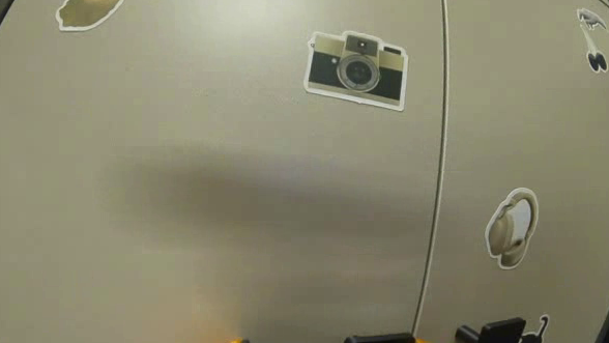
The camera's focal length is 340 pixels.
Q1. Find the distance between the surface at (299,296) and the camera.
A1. I'd estimate 6.4 inches.

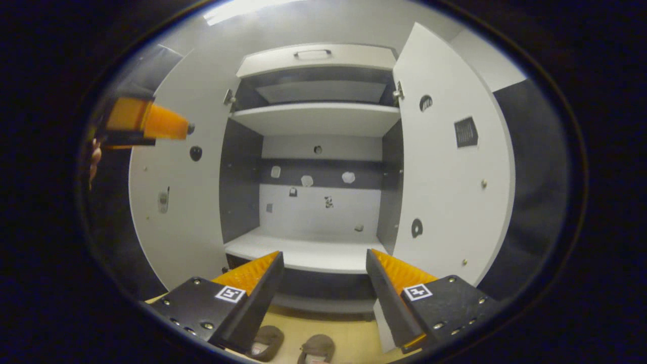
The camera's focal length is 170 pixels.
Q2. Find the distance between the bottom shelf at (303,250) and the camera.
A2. I'd estimate 18.3 inches.

